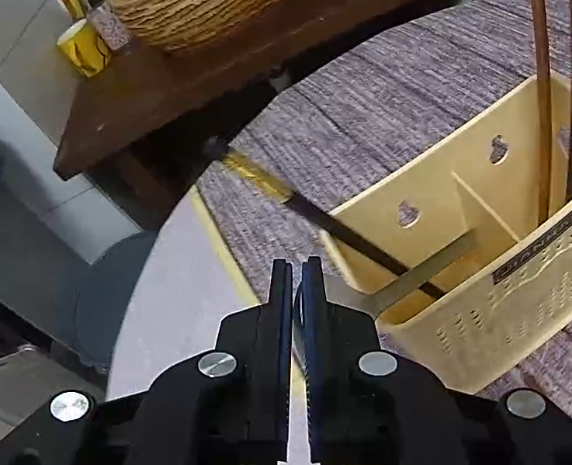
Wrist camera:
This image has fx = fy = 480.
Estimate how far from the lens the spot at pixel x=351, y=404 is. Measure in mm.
Approximately 78 mm
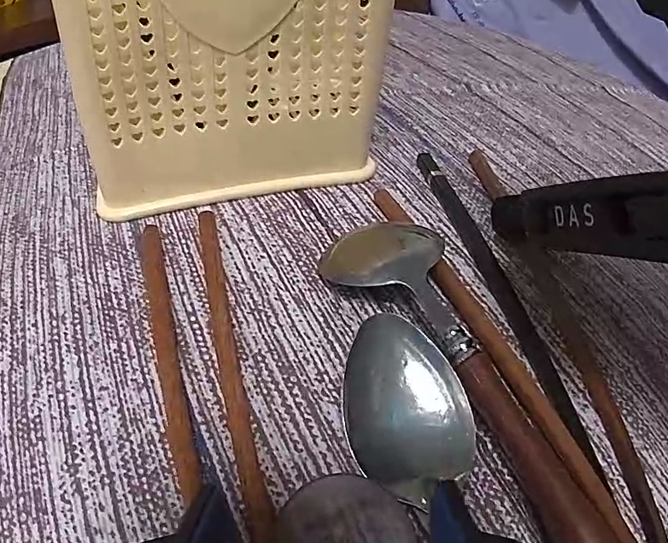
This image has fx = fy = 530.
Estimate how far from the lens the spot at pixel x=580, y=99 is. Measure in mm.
Approximately 383 mm
